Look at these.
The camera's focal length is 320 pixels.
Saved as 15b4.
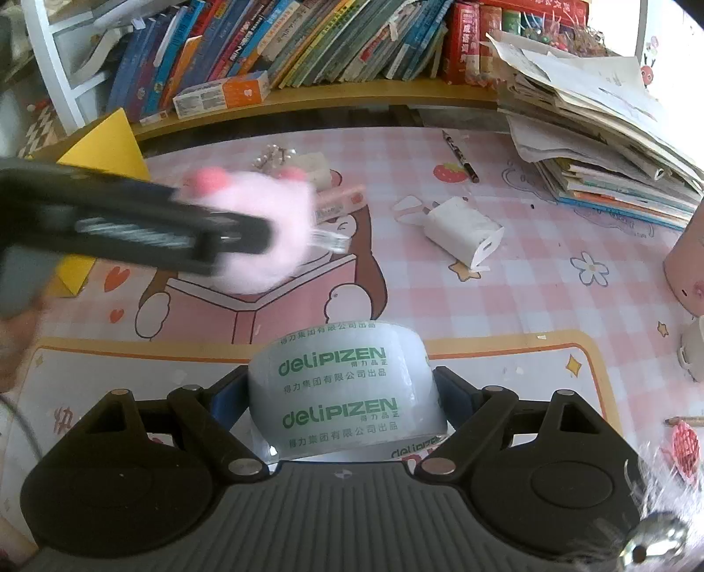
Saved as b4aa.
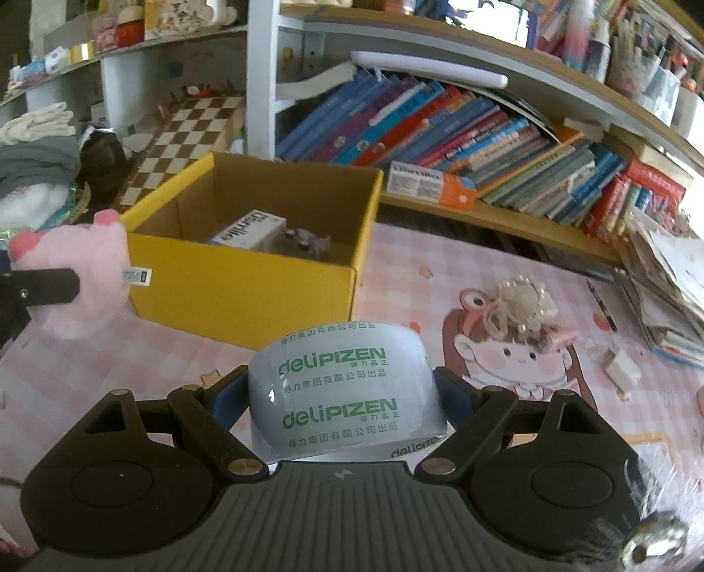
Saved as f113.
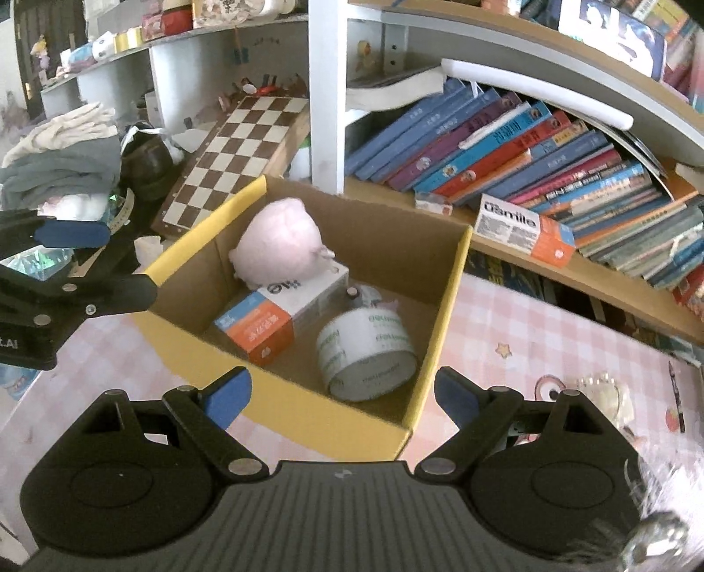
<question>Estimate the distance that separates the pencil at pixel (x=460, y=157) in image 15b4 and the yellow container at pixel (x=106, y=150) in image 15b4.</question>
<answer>0.418 m</answer>
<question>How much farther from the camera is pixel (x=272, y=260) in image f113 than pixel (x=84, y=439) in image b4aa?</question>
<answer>0.243 m</answer>
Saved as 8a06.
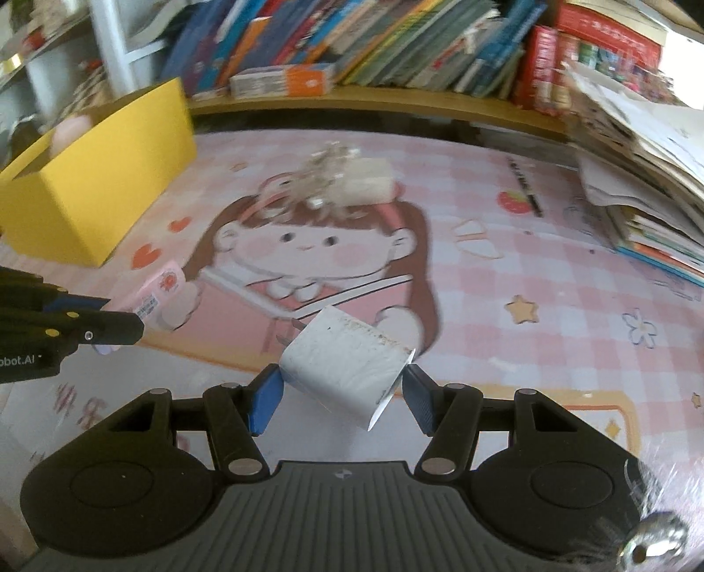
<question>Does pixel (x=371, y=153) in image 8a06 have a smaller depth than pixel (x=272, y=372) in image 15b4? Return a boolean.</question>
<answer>False</answer>
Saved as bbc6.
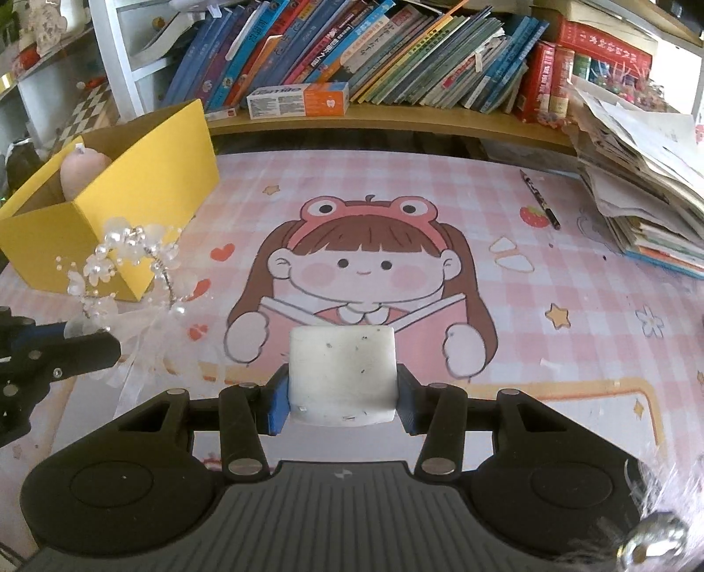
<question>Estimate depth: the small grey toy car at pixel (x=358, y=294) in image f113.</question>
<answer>0.330 m</answer>
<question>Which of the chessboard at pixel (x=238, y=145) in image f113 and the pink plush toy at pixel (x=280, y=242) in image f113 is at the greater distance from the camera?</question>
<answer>The chessboard</answer>
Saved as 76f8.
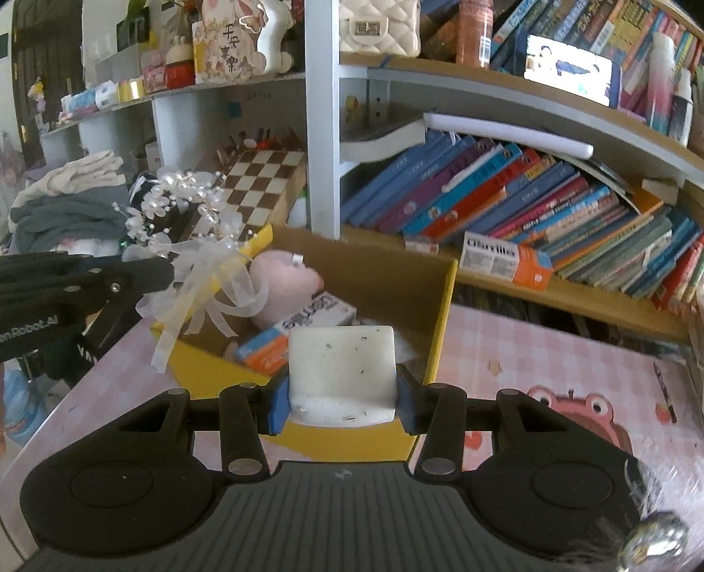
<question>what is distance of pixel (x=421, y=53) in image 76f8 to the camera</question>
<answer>0.349 m</answer>
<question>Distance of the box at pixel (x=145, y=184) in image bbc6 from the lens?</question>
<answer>0.256 m</answer>
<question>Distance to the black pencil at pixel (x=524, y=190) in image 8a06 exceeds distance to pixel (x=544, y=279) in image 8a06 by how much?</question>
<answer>0.079 m</answer>
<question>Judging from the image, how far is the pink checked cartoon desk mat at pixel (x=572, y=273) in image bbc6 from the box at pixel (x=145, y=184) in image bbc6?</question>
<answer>0.417 m</answer>
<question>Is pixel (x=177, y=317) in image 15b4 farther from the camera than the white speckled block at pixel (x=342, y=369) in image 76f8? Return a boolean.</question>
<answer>True</answer>
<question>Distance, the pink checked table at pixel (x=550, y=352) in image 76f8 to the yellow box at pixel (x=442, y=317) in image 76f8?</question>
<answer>0.244 m</answer>
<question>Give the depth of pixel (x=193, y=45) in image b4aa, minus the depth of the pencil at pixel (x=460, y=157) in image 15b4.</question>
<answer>0.261 m</answer>
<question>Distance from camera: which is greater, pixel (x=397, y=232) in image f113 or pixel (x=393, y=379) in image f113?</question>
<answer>Pixel (x=397, y=232) in image f113</answer>
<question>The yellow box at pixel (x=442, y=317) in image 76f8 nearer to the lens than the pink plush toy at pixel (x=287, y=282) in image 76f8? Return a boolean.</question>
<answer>True</answer>
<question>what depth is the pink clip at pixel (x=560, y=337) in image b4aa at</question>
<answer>0.331 m</answer>
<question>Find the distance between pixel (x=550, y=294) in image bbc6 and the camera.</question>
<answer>0.247 m</answer>
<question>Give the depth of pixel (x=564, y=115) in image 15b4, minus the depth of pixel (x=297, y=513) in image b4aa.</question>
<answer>0.193 m</answer>
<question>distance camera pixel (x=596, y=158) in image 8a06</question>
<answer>0.242 m</answer>
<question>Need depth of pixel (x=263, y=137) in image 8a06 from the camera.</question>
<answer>0.404 m</answer>
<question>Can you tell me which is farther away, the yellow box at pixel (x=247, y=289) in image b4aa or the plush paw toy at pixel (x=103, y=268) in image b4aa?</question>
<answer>The yellow box</answer>
